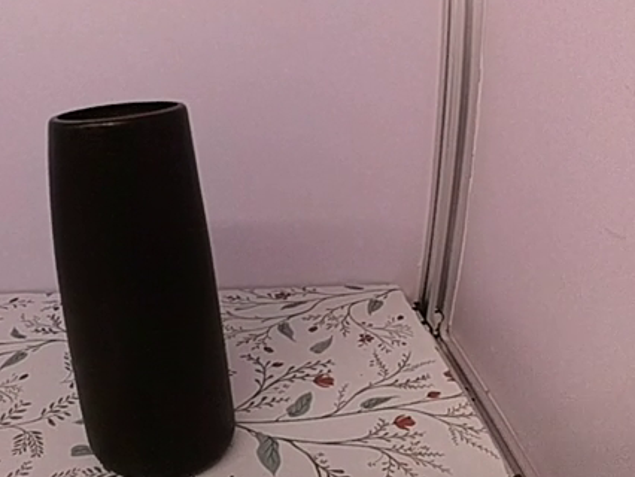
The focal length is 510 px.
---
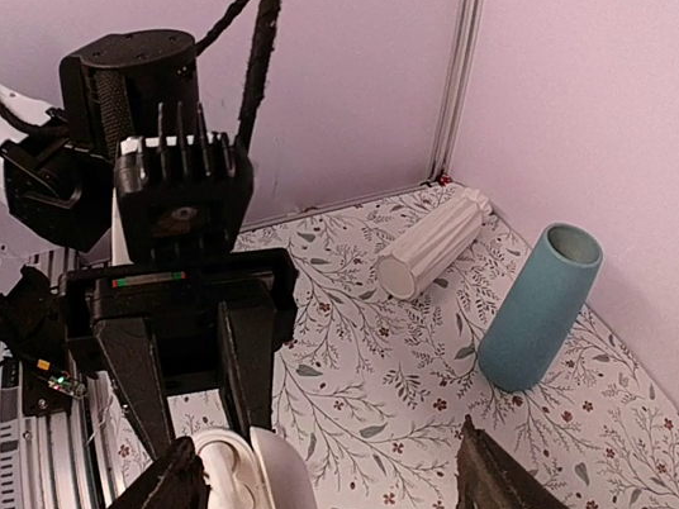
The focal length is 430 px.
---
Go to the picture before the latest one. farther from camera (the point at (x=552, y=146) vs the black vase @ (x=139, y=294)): point at (x=552, y=146)
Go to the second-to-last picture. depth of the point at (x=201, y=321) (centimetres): 26
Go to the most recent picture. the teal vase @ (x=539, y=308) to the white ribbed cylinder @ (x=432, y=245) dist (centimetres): 20
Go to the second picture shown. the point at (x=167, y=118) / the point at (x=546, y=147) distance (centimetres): 62
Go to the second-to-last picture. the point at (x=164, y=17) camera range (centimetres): 42
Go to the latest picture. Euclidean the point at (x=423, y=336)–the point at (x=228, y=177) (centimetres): 51
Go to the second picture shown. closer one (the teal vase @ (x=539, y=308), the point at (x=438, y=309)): teal vase @ (x=539, y=308)
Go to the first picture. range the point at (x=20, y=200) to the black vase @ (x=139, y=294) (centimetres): 33
